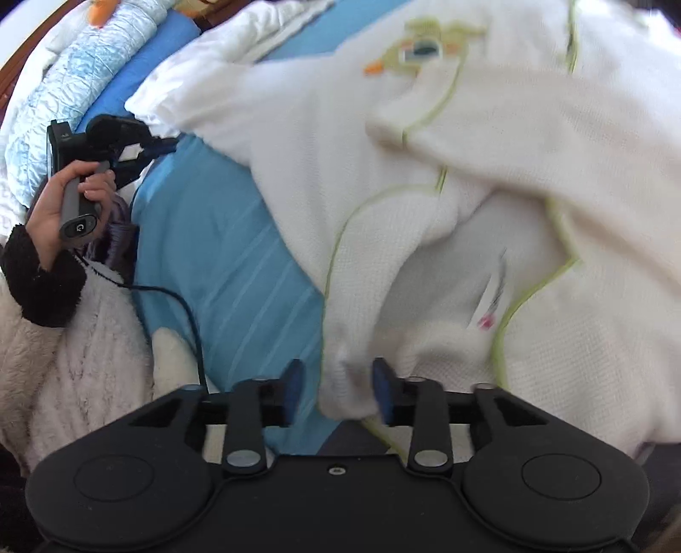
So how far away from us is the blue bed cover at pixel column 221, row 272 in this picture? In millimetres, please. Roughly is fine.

Approximately 245 millimetres

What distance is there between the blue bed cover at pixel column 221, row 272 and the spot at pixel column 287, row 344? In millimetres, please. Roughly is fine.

Approximately 94 millimetres

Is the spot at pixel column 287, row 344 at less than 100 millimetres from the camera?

Nope

